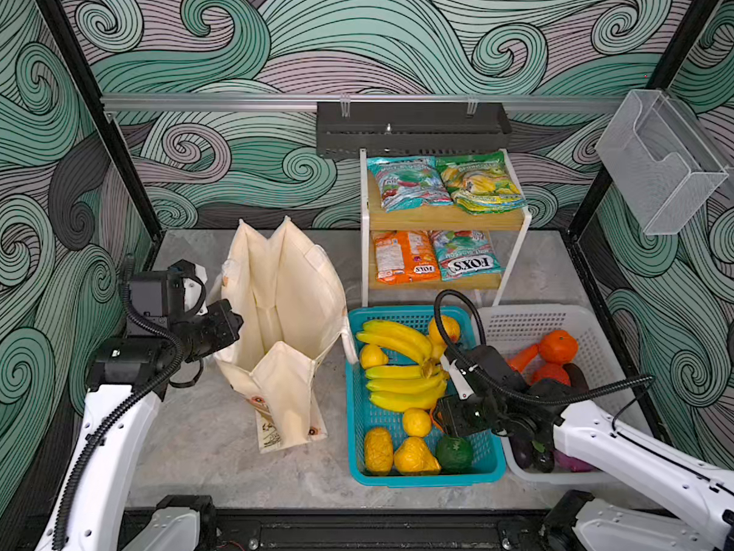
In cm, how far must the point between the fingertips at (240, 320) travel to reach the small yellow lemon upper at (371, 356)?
31.2
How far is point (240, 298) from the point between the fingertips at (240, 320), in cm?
4.3
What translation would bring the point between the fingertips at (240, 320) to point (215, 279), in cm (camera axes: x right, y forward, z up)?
-4.4, 0.6, 6.9
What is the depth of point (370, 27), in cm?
86.3
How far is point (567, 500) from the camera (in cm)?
68.1
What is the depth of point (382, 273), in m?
0.914
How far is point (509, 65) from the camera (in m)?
0.927
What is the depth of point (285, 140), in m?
1.064
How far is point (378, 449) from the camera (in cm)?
80.9
